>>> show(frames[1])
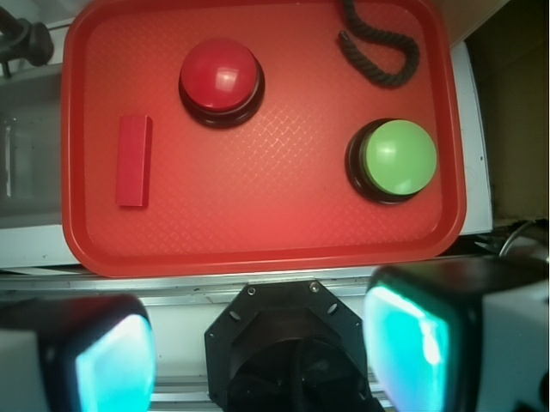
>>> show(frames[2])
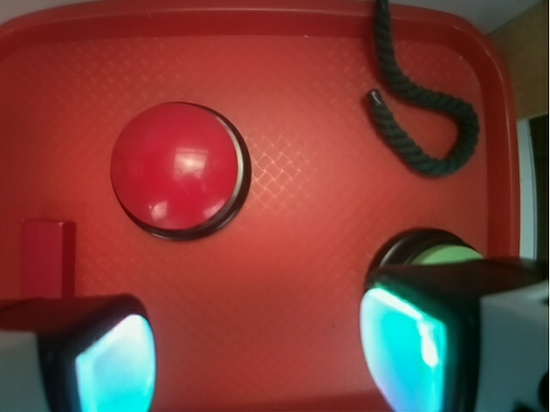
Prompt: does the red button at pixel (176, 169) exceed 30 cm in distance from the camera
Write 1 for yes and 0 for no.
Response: 0

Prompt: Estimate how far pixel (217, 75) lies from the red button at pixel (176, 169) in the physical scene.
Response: 8.2 cm.

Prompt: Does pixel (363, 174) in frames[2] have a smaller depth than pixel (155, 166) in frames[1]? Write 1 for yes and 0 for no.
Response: 1

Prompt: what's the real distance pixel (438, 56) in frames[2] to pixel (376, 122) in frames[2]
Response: 7.7 cm.

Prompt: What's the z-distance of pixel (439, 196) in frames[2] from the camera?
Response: 20.1 cm.

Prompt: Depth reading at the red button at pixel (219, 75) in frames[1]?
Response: 25.2 cm.

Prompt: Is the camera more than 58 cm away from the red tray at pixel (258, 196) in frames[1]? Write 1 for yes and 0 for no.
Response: 0

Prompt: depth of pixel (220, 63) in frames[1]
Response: 25.1 cm.

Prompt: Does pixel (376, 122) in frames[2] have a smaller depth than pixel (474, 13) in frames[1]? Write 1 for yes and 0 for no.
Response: 1

